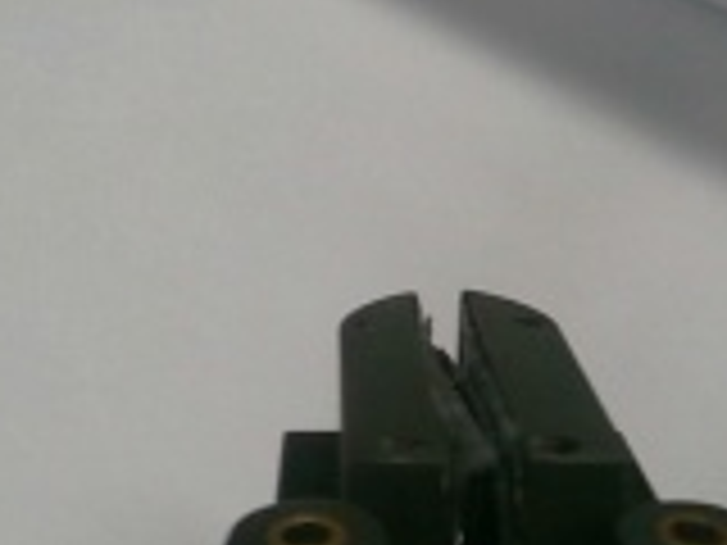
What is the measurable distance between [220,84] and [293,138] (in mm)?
28

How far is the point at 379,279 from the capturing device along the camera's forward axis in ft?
0.698

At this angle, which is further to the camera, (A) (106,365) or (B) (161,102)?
(B) (161,102)

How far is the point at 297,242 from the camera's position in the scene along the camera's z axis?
22.1 centimetres

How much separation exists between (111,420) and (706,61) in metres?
0.161

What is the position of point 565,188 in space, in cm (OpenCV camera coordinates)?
(4.5, -1.8, 22.2)

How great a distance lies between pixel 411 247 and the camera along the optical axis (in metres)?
0.217

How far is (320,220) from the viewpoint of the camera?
0.224 meters

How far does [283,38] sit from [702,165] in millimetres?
110

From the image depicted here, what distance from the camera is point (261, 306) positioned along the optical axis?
0.694ft

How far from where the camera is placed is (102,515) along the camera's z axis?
0.612 feet

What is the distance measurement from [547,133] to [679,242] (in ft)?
0.137

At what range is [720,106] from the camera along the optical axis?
231 millimetres

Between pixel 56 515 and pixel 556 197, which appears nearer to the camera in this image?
pixel 56 515

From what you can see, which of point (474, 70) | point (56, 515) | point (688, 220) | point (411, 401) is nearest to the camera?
point (411, 401)

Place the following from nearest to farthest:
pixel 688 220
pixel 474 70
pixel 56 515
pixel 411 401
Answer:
pixel 411 401
pixel 56 515
pixel 688 220
pixel 474 70

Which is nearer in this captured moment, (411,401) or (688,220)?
(411,401)

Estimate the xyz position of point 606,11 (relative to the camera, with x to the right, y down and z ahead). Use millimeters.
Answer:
(61, -66, 254)

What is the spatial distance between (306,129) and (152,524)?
0.337 ft

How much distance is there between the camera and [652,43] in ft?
0.805

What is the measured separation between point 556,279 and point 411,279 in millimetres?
31

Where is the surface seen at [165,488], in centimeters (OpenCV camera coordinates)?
(-3.8, 4.2, 18.9)

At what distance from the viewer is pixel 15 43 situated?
269 millimetres
